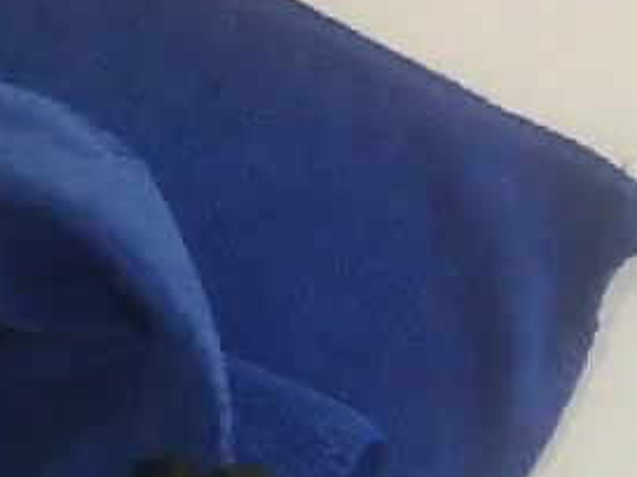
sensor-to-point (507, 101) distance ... 340 millimetres
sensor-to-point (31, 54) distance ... 332 millimetres
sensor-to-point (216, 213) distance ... 312 millimetres
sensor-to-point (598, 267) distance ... 316 millimetres
